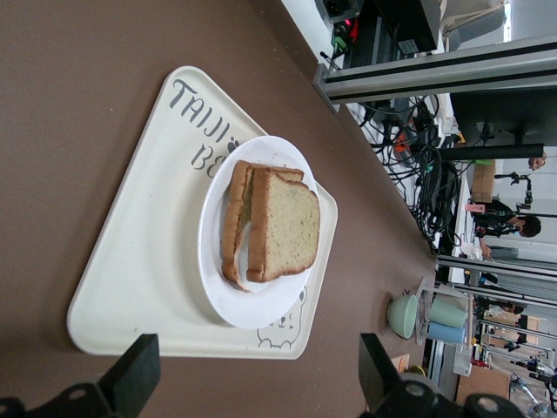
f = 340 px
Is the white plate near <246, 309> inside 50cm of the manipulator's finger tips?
Yep.
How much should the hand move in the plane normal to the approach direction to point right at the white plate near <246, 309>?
3.2cm to the left, then 7.5cm down.
